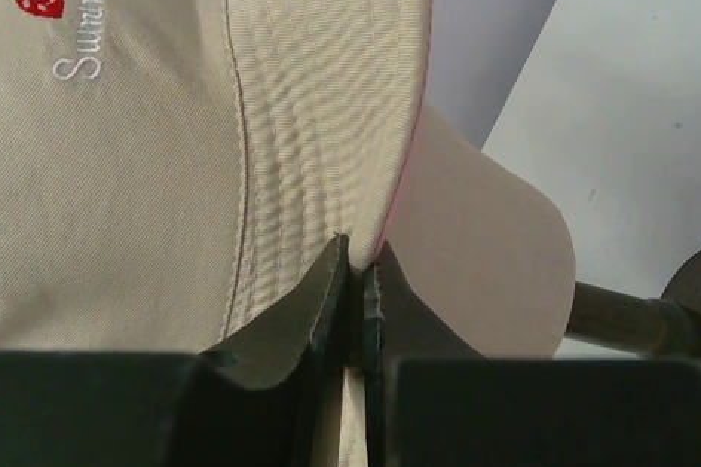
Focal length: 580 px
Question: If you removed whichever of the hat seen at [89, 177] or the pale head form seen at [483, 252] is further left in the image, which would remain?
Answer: the pale head form

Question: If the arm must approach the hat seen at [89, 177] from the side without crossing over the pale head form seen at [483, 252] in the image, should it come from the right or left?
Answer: left

